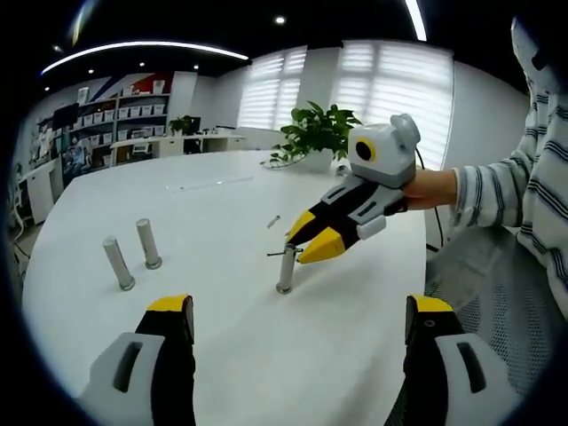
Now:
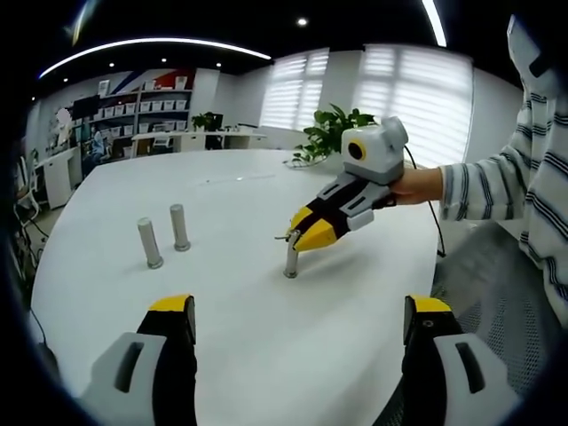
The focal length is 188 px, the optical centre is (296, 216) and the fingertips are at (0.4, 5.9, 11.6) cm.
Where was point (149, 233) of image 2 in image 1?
[116, 253]
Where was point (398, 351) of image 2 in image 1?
[399, 355]
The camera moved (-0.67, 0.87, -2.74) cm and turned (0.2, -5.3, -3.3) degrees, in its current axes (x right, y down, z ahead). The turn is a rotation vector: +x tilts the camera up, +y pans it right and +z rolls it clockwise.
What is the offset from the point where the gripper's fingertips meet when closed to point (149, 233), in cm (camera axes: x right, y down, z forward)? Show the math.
In image 1: (116, 253)
Lens distortion: too large to triangulate
Depth by eye ≈ 17.2 cm
Right of the camera ≈ -17.5 cm
Down from the camera ≈ 2.0 cm
Offset = (right, down, depth) − fingertips = (-17.5, 2.0, 17.2) − (0.4, 5.9, 11.6) = (-17.9, -3.9, 5.6) cm
Between the fingers? no
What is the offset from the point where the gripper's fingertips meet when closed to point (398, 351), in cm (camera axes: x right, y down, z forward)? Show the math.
In image 1: (399, 355)
Lens distortion: too large to triangulate
Depth by eye ≈ 14.5 cm
Right of the camera ≈ 11.2 cm
Down from the camera ≈ 14.9 cm
Offset = (right, down, depth) − fingertips = (11.2, 14.9, 14.5) − (0.4, 5.9, 11.6) = (10.8, 9.0, 2.9) cm
Between the fingers? no
